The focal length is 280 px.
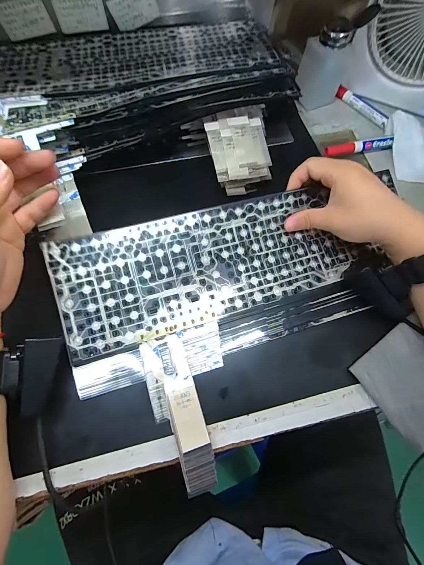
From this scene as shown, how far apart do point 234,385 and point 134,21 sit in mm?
494

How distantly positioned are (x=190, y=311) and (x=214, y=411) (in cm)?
10.3

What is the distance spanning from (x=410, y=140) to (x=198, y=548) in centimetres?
66.8

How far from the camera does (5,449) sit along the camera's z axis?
250mm

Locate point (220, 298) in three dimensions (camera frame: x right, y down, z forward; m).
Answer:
(0.010, 0.018, 0.310)

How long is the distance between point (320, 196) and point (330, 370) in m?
0.206

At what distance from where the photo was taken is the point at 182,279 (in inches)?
12.10

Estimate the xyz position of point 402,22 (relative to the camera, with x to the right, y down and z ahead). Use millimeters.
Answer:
(268, -366, 399)

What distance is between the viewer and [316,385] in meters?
0.304

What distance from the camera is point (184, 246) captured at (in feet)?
1.018

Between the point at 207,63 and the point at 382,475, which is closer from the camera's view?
the point at 207,63

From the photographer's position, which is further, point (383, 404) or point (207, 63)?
point (207, 63)

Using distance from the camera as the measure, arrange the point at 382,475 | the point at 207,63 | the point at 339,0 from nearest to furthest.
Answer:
the point at 207,63 → the point at 382,475 → the point at 339,0

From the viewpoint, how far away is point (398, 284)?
0.297 m

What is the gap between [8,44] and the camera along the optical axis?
37.6 centimetres

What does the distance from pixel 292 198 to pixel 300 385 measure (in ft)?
0.699

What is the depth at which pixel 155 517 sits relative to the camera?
0.477 meters

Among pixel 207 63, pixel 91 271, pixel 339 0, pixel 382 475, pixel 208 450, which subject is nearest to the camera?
pixel 208 450

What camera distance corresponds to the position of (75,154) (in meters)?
0.345

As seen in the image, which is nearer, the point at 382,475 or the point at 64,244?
the point at 64,244

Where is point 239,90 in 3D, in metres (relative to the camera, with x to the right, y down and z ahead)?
(0.034, -0.231, 0.340)

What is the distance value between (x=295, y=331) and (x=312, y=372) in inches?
1.85

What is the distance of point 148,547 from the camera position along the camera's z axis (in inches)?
17.77
